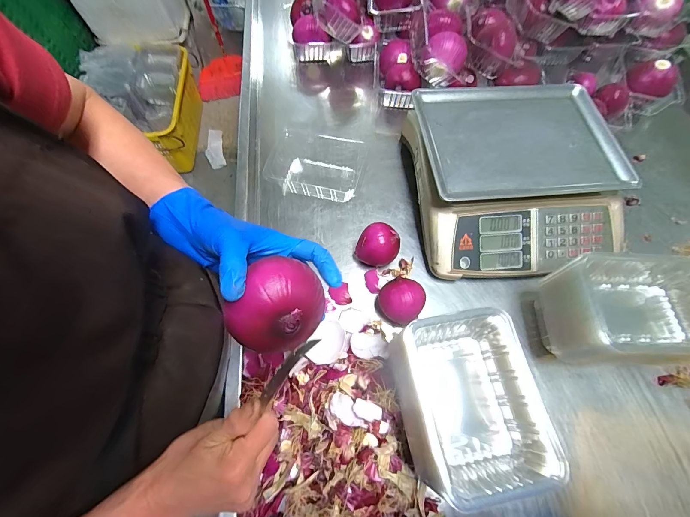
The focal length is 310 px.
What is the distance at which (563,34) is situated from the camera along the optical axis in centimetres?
71.9

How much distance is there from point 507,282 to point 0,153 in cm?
61.1

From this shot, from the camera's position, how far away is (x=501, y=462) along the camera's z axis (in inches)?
13.39

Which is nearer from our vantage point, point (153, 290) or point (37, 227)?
point (37, 227)

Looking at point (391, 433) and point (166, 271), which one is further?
point (391, 433)

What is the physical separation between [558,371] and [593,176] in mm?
329

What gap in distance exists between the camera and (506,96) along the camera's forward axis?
574mm

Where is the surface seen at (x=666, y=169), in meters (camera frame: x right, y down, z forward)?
(0.686, -0.191, 0.660)

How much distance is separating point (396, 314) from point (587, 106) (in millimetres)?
517

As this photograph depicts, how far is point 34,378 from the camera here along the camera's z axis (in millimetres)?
175

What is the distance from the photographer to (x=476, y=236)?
50.9 cm

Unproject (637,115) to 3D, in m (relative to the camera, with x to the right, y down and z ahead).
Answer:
(0.681, -0.333, 0.721)

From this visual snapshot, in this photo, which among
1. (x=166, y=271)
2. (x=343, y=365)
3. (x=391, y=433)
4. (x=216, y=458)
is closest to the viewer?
(x=216, y=458)

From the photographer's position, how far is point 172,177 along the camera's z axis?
31.8cm

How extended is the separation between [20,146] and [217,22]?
1657mm

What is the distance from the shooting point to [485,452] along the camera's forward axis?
1.149 feet

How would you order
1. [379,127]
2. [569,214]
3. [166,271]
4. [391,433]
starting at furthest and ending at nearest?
[379,127] → [569,214] → [391,433] → [166,271]

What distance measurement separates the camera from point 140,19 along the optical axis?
52.70 inches

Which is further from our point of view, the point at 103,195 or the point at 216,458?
the point at 216,458

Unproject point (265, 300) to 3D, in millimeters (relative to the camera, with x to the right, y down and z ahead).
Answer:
(-65, 34, 252)

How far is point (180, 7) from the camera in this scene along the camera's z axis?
1480mm

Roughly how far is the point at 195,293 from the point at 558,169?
0.590 m

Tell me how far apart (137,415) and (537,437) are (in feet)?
1.308
